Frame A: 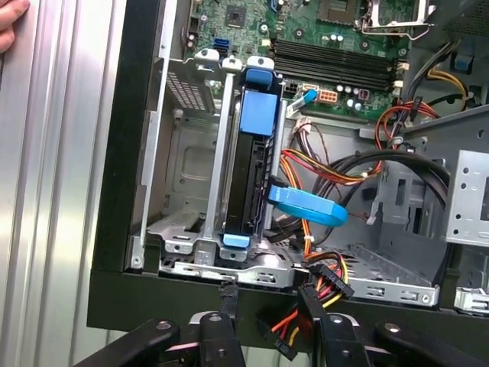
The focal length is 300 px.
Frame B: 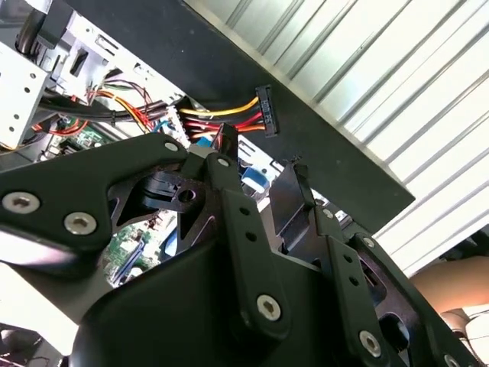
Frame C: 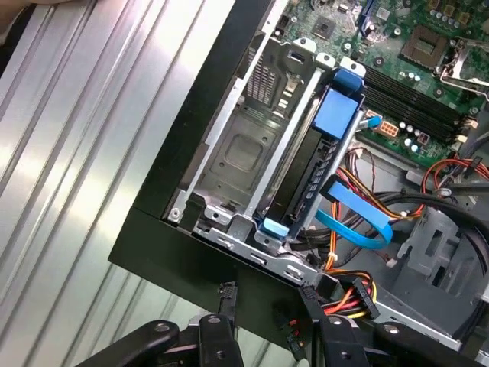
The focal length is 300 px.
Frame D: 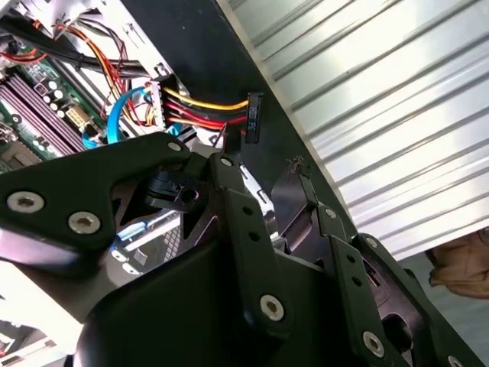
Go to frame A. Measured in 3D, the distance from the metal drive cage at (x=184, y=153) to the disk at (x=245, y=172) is 170 millimetres.
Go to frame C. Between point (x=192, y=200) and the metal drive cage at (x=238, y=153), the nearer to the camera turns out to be point (x=192, y=200).
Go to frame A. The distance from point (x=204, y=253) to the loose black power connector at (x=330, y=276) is 81 millimetres.
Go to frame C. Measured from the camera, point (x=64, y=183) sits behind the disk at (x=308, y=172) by 159 millimetres.
